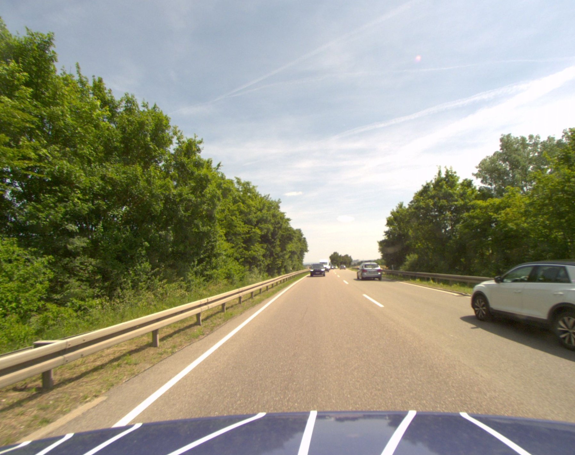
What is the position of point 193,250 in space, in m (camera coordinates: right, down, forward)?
(-4.56, 1.21, 14.82)

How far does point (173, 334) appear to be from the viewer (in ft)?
24.1

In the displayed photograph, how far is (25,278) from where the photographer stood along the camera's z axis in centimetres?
708

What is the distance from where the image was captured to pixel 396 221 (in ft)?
130

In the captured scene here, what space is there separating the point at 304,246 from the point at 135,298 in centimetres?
4781

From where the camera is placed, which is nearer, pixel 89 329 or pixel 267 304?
pixel 89 329

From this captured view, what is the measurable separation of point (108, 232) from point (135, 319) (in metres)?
3.31

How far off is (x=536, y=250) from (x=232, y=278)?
666 inches

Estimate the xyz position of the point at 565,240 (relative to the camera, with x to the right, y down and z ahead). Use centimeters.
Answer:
(1336, 58, 1283)

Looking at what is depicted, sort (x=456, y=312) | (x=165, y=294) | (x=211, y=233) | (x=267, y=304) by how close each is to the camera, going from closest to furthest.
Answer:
(x=456, y=312) < (x=165, y=294) < (x=267, y=304) < (x=211, y=233)

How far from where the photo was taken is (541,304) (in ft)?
16.0

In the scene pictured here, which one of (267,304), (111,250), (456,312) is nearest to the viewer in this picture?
(456,312)

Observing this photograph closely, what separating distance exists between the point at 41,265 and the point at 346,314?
8.55 m

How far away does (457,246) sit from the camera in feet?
69.3

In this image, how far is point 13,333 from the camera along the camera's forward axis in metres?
6.03

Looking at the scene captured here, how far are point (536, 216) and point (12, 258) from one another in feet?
63.7

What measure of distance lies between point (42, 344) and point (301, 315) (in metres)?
6.34

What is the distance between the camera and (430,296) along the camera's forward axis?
43.8 ft

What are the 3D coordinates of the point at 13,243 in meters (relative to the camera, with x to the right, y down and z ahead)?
(-7.02, 0.48, 8.28)

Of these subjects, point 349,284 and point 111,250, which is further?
point 349,284

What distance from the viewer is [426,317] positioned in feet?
27.2

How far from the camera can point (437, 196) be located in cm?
2424

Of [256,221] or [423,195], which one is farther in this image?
[423,195]
